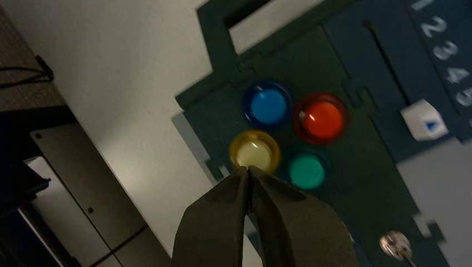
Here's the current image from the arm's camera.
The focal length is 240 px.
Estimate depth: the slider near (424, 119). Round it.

About 0.13 metres.

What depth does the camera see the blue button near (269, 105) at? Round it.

About 0.14 metres.

